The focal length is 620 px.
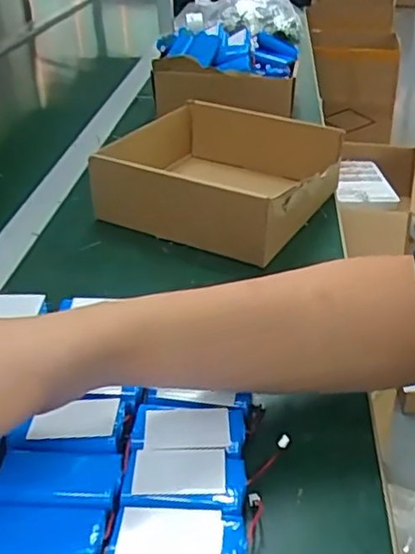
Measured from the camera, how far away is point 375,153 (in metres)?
1.678

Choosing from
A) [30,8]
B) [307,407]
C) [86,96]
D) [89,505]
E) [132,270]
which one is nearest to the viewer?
[89,505]

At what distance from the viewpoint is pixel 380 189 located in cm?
163.4

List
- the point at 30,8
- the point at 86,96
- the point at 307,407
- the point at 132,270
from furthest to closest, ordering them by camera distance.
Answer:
the point at 30,8 > the point at 86,96 > the point at 132,270 > the point at 307,407

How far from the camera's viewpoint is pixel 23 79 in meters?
1.311

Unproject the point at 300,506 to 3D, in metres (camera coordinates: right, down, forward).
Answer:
(0.053, 0.130, 0.352)

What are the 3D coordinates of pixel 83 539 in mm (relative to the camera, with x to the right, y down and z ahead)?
(-62, 132, 323)

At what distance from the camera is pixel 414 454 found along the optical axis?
1.104 meters

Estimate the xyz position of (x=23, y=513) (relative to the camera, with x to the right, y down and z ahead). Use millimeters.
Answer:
(-96, 123, 336)

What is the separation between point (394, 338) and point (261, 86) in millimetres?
553

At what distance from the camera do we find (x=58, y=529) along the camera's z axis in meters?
0.328

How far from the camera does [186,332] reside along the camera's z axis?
0.339 metres

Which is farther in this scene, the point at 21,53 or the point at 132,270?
the point at 21,53

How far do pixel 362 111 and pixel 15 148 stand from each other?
1284 millimetres

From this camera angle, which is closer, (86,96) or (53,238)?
(53,238)

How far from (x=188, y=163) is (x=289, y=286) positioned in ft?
1.352

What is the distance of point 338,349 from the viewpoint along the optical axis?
1.189ft

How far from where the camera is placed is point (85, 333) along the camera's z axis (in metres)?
0.322

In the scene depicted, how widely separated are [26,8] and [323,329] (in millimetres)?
2363

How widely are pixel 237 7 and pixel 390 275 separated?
1140 millimetres

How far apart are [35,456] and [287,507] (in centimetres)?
14.7

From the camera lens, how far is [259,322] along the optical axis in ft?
1.149

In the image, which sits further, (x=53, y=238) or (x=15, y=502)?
(x=53, y=238)
